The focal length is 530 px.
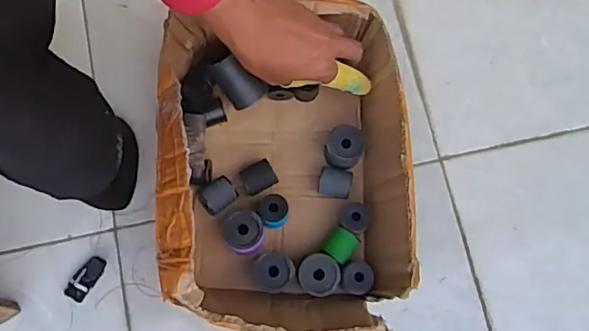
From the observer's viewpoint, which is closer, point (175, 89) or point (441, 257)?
point (175, 89)

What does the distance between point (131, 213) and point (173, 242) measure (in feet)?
0.49

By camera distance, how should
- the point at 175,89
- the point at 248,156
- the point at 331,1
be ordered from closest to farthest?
1. the point at 175,89
2. the point at 331,1
3. the point at 248,156

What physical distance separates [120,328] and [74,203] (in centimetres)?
15.8

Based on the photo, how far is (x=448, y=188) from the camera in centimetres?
65.4

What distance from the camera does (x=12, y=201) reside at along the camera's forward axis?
64.3 centimetres

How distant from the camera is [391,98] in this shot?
0.62 metres

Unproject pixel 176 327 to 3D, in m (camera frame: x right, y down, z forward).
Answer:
(-0.134, 0.185, 0.605)

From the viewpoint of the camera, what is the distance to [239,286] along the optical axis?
23.96 inches

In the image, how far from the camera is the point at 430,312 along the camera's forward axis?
2.001 feet

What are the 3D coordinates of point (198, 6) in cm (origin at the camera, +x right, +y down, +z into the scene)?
(-7.9, -13.1, 43.9)

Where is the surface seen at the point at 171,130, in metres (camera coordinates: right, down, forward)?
(-0.122, -0.035, 0.525)

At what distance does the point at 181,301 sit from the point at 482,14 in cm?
52.5

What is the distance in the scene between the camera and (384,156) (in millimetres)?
618

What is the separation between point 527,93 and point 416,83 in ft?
0.47

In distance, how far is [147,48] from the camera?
675 millimetres

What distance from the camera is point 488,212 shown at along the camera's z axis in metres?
0.64

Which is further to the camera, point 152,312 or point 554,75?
point 554,75

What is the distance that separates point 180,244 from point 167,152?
0.303 feet

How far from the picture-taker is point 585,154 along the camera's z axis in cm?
66.0

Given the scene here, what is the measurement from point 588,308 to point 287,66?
43.3 centimetres

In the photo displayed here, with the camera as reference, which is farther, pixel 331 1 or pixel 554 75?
pixel 554 75

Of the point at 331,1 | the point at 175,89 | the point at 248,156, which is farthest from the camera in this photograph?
the point at 248,156
